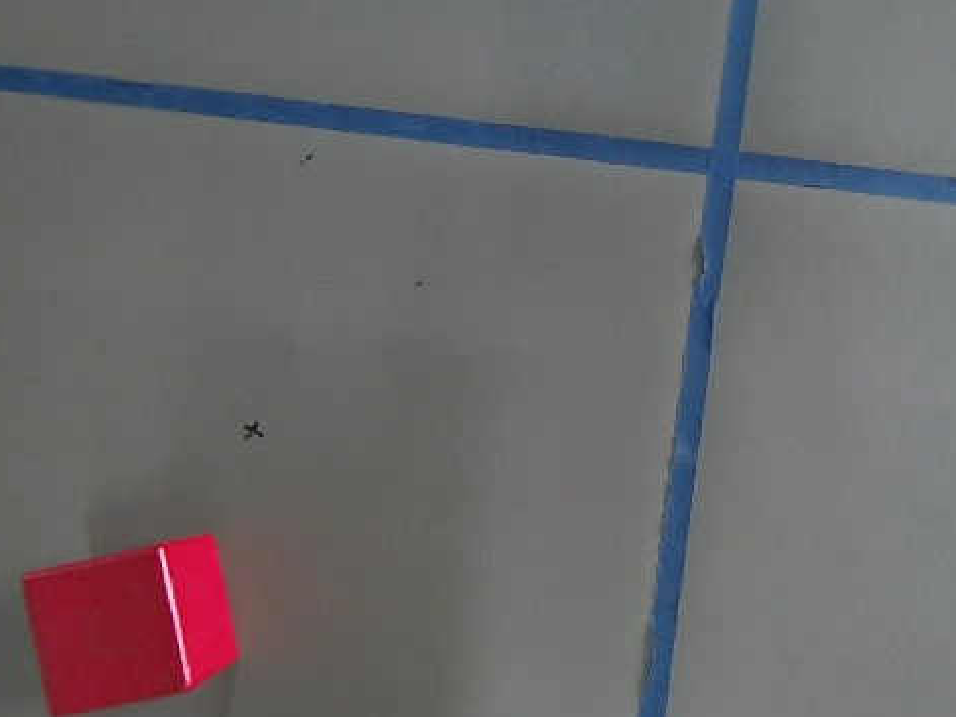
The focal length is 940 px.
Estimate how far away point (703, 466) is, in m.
0.357
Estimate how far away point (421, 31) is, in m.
0.361
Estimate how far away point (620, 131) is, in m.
0.359
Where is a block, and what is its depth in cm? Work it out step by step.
Location: (132, 624)
Opposite edges: (117, 556), (147, 697)
Size in pixels = √((147 - 117)² + (697 - 556)²) = 144 px
Real size ≈ 4.8 cm
Depth = focal length × real size / size in pixels = 940 × 4.8 / 144 = 31.3 cm
